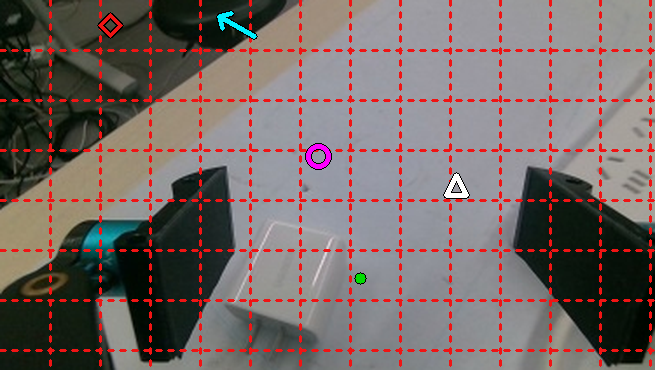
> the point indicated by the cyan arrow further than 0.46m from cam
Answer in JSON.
{"result": true}
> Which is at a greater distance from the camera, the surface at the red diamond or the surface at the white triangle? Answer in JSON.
{"result": "surface at the red diamond"}
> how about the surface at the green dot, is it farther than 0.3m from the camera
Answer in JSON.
{"result": false}
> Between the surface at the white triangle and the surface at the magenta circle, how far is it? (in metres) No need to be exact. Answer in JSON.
{"result_m": 0.09}
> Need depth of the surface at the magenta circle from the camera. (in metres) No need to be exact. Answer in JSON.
{"result_m": 0.25}
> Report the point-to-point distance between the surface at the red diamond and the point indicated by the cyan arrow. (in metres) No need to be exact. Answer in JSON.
{"result_m": 1.11}
